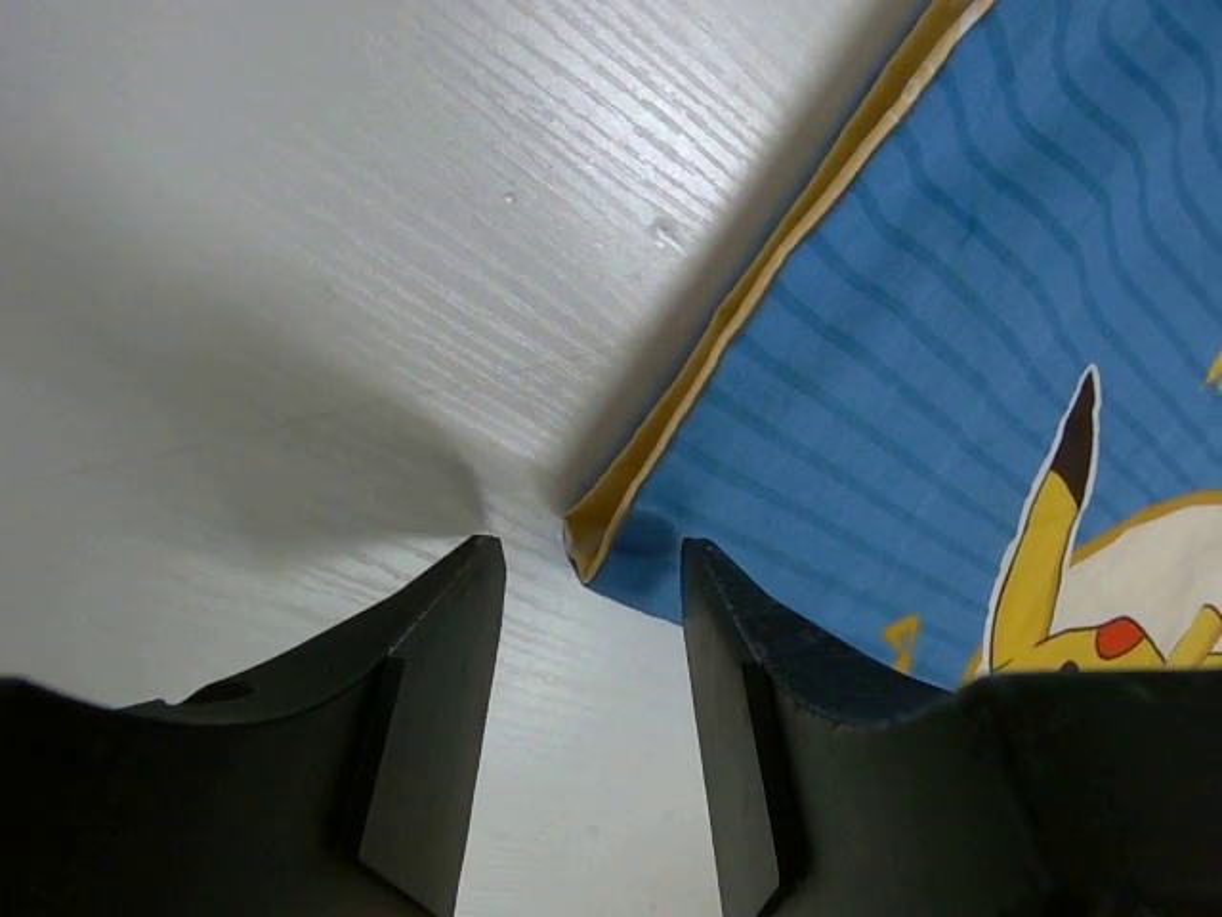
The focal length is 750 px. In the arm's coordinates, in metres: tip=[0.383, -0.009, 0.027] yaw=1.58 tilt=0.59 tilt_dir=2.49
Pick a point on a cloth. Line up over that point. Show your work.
Cloth: at (944, 419)
Spot straight below the gripper: (570, 527)
Gap right in the picture ~ 0.094 m
Gap up in the picture ~ 0.012 m
Picture right, in the arm's axes = (cos(yaw), sin(yaw)) = (cos(1.58), sin(1.58)) = (-0.009, 1.000)
Picture up, in the arm's axes = (-sin(yaw), cos(yaw)) = (-1.000, -0.009)
Move = gap right * picture right + gap up * picture up = 0.094 * (-0.009, 1.000) + 0.012 * (-1.000, -0.009) = (-0.013, 0.094) m
New position = tip + move = (0.383, -0.009) + (-0.013, 0.094) = (0.370, 0.085) m
Distance to move = sqrt((-0.013)**2 + 0.094**2) = 0.095 m
Lined up to begin with (within 0.02 m)? 0.095 >= 0.02, so no
